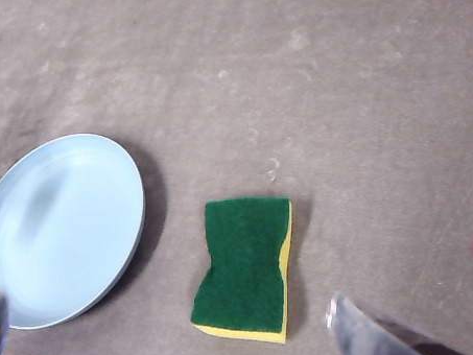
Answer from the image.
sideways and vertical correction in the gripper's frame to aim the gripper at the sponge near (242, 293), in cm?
It's 5.0cm right and 10.0cm down.

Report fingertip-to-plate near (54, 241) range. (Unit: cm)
That's about 35.3cm.

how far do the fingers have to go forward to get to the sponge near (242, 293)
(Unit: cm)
17.3cm from the fingertips.

